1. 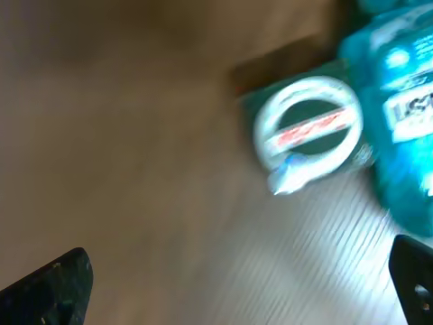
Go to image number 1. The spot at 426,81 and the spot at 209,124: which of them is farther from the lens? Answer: spot at 209,124
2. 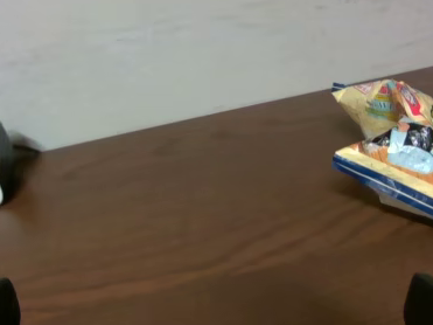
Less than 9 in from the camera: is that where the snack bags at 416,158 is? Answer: no
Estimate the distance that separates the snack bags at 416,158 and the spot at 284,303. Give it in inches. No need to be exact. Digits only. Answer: 6
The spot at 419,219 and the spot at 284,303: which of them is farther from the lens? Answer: spot at 419,219
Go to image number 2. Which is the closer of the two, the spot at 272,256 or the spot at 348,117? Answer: spot at 272,256
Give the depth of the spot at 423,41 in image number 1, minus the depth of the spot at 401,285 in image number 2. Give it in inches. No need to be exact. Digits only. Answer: -5
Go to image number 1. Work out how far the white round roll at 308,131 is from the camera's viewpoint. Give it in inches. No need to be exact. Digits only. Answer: 7
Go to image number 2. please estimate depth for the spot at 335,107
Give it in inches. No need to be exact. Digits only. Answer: 22
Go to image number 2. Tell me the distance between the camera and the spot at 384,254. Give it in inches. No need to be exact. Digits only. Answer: 12
